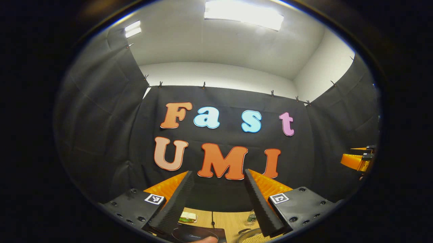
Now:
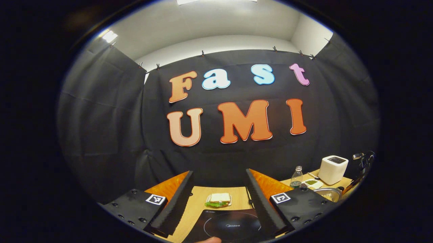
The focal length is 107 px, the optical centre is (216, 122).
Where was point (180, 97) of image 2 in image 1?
[171, 125]
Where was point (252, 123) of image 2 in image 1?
[229, 165]
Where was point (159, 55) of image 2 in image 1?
[165, 70]
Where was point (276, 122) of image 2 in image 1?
[250, 167]
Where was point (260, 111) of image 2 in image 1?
[238, 156]
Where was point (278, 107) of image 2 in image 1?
[256, 155]
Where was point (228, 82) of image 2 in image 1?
[218, 124]
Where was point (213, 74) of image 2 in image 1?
[207, 112]
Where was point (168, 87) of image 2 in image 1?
[163, 110]
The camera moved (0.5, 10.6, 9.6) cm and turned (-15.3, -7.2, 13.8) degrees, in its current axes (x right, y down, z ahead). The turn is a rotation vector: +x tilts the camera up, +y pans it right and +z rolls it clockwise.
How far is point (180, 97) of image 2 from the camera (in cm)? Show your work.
Match in image 1: (171, 125)
Lens distortion: too large to triangulate
Depth by eye ≈ 84.0 cm
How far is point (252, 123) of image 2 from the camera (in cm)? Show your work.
Match in image 1: (229, 165)
Lens distortion: too large to triangulate
Depth by eye ≈ 66.2 cm
